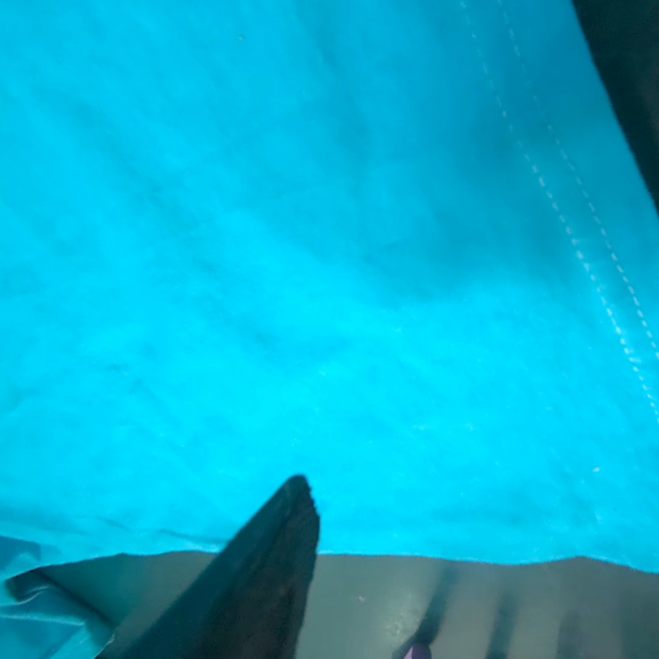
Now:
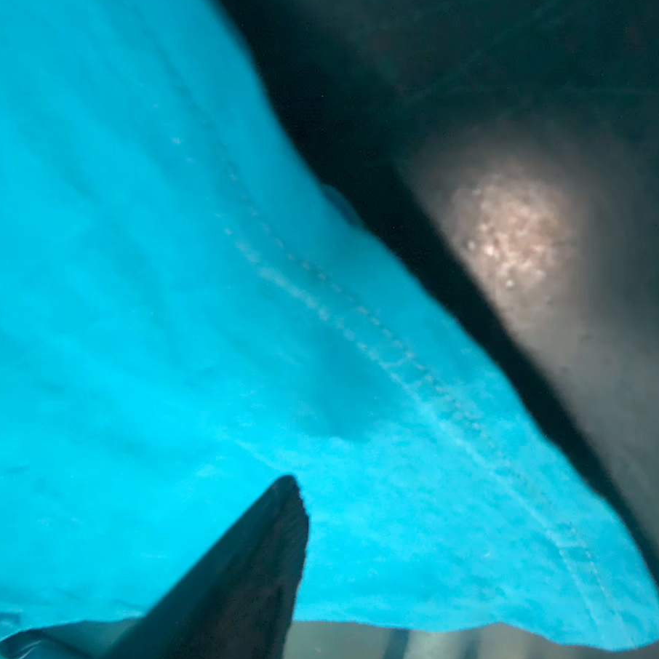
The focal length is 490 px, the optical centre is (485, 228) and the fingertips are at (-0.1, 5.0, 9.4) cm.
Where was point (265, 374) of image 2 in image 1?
[450, 251]
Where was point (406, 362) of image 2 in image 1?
[597, 240]
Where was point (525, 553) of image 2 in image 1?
[636, 467]
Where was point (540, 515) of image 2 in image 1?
out of view
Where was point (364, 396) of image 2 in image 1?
[542, 279]
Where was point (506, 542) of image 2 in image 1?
[620, 455]
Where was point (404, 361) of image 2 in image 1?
[596, 239]
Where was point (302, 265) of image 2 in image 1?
[547, 127]
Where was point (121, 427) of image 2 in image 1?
[259, 316]
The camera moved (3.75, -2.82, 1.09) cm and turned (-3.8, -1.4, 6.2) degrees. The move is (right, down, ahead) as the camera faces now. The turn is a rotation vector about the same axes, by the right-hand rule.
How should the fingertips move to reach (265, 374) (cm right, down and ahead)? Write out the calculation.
In image 1: (450, 251)
Lens distortion: small
Corrected for the turn = (450, 251) rotated by (3.8, 1.4, -6.2) degrees = (463, 222)
Shift in x = 463 − 265 = 198 px
Pixels from centre = 463 − 485 = -22 px
Depth = (focal length × move right − pixels from centre × move ahead) ÷ shift = (490 × 3.75 − (-22) × 1.09) ÷ 198 = (1837.5 − (-23.98)) ÷ 198 = 1861.48 ÷ 198 = 9.4 cm
Right of the camera ≈ -4.2 cm
Down from the camera ≈ 2.6 cm
From the fingertips = (right, down, depth) − fingertips = (-4.2, 2.6, 9.4) − (-0.1, 5.0, 9.4) = (-4.1, -2.4, 0.0) cm
If I closed now, would that point be between the fingertips? no
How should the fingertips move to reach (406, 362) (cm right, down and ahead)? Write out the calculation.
In image 1: (597, 240)
Lens distortion: small
Corrected for the turn = (597, 240) rotated by (3.8, 1.4, -6.2) degrees = (609, 195)
Shift in x = 609 − 406 = 203 px
Pixels from centre = 609 − 485 = 124 px
Depth = (focal length × move right − pixels from centre × move ahead) ÷ shift = (490 × 3.75 − 124 × 1.09) ÷ 203 = (1837.5 − 135.16) ÷ 203 = 1702.34 ÷ 203 = 8.4 cm
Right of the camera ≈ -1.4 cm
Down from the camera ≈ 2.1 cm
From the fingertips = (right, down, depth) − fingertips = (-1.4, 2.1, 8.4) − (-0.1, 5.0, 9.4) = (-1.3, -2.9, -1.0) cm
If I closed now, would that point be between the fingertips? no
